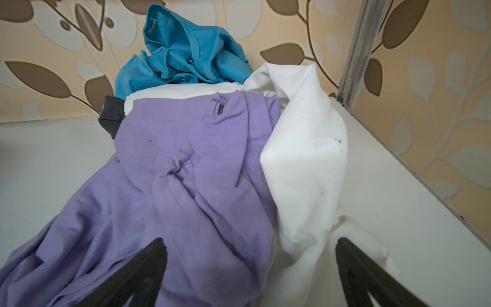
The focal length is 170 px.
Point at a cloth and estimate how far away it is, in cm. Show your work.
Pixel: (111, 116)
Endpoints: (107, 131), (117, 98)
Size in the image = √((117 - 107)² + (131 - 98)²) = 34 px
Physical size ≈ 5.3 cm
Depth = focal length × physical size / size in the image = 170 × 5.3 / 34 = 26.5 cm
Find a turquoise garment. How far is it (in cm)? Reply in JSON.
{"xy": [197, 53], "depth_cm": 28.7}
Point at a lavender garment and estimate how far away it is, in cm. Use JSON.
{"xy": [179, 187], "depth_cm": 15.4}
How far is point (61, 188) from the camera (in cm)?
25.6
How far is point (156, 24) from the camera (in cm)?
30.6
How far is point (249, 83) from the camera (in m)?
0.259
